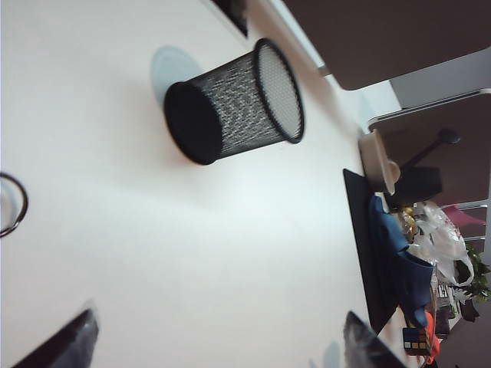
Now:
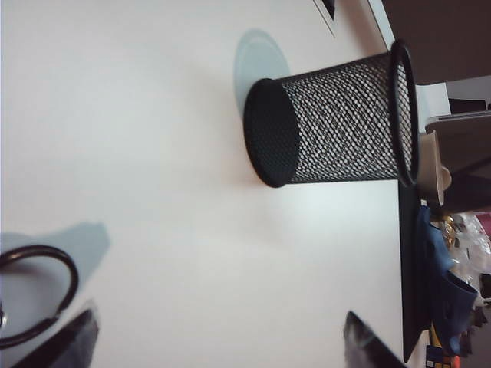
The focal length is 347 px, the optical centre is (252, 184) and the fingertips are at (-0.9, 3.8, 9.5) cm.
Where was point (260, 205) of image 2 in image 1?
[191, 179]
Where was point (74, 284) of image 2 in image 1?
[25, 203]
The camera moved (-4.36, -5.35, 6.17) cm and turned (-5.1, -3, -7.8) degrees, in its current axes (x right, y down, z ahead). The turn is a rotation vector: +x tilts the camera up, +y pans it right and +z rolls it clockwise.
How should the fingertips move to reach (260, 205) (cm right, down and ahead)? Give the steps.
Same point in image 1: (191, 179)
Lens distortion: small
Without the rotation = (191, 179) rotated by (5.1, 3, 7.8) degrees = (213, 141)
Shift in y = 141 − 205 = -64 px
Pixels from centre = 141 − 184 = -43 px
Depth = (focal length × move down − pixels from centre × move ahead) ÷ shift = (347 × (-5.35) − (-43) × 6.17) ÷ (-64) = (-1856.45 − (-265.31)) ÷ (-64) = -1591.14 ÷ (-64) = 24.9 cm
Right of the camera = (x − centre x) × depth ÷ focal length = (260 − 252) × 24.9 ÷ 347 = 0.6 cm
Down from the camera = (y − centre y) × depth ÷ focal length = (205 − 184) × 24.9 ÷ 347 = 1.5 cm
Offset = (right, down, depth) − fingertips = (0.6, 1.5, 24.9) − (-0.9, 3.8, 9.5) = (1.5, -2.3, 15.4) cm
Between the fingers? no
